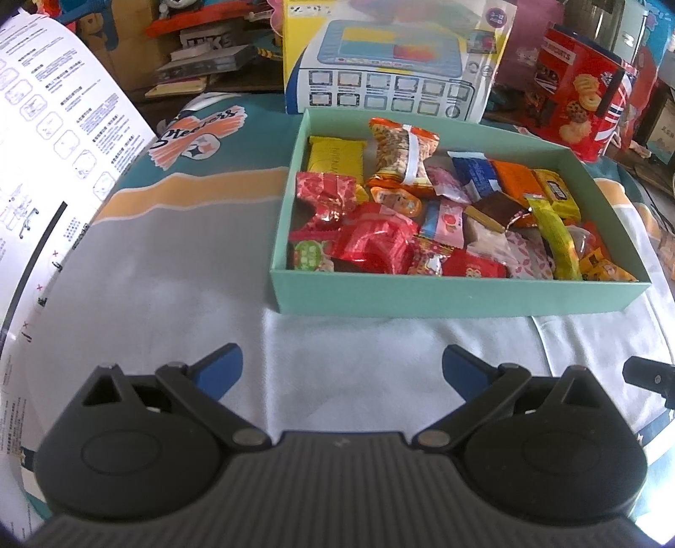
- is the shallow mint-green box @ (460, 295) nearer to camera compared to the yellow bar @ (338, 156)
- Yes
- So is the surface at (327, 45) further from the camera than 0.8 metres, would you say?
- No
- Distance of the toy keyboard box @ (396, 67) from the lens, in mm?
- 369 millimetres
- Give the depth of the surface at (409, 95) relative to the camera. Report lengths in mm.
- 406 millimetres
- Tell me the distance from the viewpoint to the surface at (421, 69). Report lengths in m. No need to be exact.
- 0.37 metres
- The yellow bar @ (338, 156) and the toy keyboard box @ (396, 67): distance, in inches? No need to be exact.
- 7 inches
